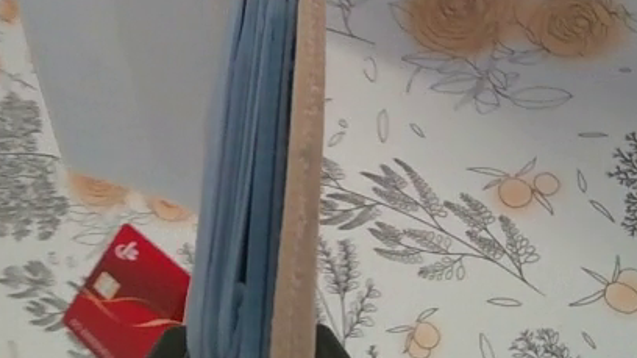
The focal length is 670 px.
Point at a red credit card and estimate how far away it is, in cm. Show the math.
Pixel: (125, 308)
Endpoints: (90, 348), (166, 257)
Apparent span = √((166 − 90)² + (348 − 257)²) = 119 px
Real span ≈ 5.2 cm
Distance from the camera = focal length × real span / apparent span = 670 × 5.2 / 119 = 29.3 cm
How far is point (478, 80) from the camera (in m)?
0.257
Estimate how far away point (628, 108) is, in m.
0.234
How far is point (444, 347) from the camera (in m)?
0.237
